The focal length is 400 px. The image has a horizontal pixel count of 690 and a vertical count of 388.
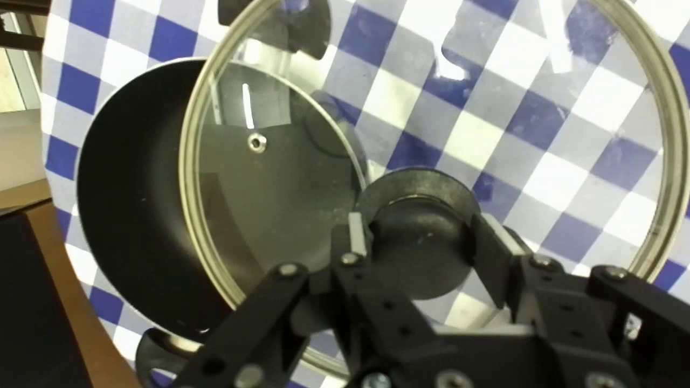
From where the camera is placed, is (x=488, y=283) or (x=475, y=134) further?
(x=475, y=134)

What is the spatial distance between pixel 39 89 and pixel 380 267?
135.1cm

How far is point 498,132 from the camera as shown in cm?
36.1

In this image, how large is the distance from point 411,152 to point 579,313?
290mm

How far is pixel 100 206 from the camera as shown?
0.360 m

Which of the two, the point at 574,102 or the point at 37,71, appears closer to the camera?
the point at 574,102

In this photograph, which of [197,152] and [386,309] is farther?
[197,152]

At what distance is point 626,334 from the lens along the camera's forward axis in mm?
120

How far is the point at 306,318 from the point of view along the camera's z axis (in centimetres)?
11.4

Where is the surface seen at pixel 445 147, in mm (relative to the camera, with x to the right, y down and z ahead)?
(92, -45, 371)

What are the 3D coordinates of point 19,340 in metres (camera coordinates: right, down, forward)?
(-0.507, 0.225, 0.613)

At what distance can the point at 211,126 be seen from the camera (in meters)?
0.204

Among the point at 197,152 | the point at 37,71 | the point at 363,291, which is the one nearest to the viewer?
the point at 363,291

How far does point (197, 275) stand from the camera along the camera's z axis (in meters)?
0.412

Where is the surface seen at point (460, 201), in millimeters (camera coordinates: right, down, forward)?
(48, 2, 167)

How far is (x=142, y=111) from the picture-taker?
35.7cm

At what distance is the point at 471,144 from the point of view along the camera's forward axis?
36.7cm

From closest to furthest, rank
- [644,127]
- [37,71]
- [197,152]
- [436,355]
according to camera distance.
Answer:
[436,355], [197,152], [644,127], [37,71]

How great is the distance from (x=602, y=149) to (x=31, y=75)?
1.396 m

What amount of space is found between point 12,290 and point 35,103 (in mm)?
779

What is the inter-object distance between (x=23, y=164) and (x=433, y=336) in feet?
4.009

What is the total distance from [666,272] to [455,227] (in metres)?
0.343

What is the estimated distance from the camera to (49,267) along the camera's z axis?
67.3cm
